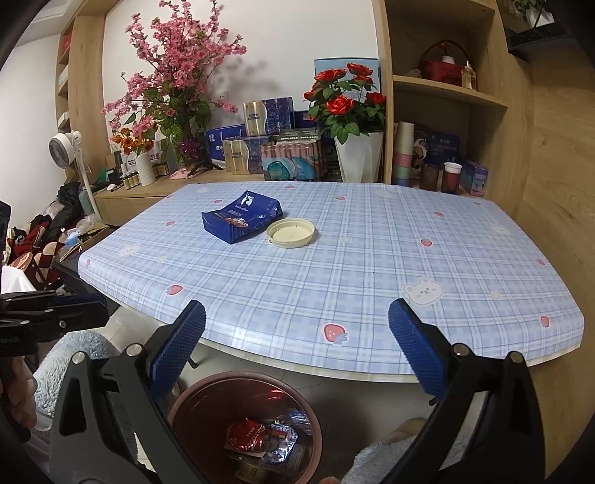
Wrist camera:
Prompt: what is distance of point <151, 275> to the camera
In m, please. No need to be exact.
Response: The depth is 0.36 metres.

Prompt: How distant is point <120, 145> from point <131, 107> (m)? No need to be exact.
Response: Approximately 0.29 metres.

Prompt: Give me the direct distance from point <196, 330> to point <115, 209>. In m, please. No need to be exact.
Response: approx 1.62 metres

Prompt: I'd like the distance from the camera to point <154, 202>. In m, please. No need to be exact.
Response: 1.00 metres.

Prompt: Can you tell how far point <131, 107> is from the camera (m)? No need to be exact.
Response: About 0.77 metres from the camera.

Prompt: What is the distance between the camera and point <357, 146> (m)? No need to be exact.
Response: Somewhere near 0.66 metres.

